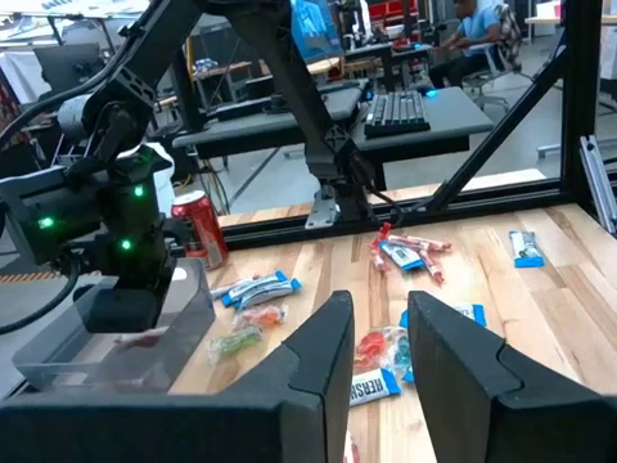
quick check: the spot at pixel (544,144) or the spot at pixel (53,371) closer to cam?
the spot at pixel (53,371)
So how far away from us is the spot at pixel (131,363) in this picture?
~0.418 metres
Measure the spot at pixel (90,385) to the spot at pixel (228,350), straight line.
~0.141 metres
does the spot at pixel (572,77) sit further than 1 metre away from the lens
no
